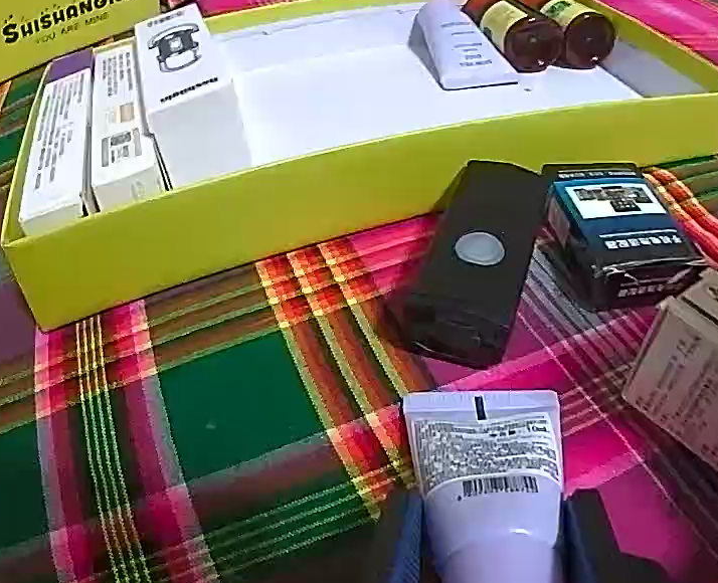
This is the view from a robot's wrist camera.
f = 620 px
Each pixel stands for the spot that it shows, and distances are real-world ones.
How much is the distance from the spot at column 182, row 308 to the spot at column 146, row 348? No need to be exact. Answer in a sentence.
The actual distance between the spot at column 182, row 308 and the spot at column 146, row 348 is close to 17mm.
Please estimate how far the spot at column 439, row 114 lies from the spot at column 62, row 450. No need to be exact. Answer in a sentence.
The direct distance between the spot at column 439, row 114 and the spot at column 62, row 450 works out to 193mm.
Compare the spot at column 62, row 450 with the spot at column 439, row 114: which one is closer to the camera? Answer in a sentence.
Between the spot at column 62, row 450 and the spot at column 439, row 114, the one closer to the camera is the spot at column 62, row 450.
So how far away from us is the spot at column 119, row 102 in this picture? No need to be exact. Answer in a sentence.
The spot at column 119, row 102 lies at roughly 213mm from the camera.
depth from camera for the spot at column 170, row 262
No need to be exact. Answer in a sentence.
The distance between the camera and the spot at column 170, row 262 comes out to 181mm.
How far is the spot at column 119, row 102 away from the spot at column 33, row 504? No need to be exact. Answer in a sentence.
The straight-line distance between the spot at column 119, row 102 and the spot at column 33, row 504 is 144mm.
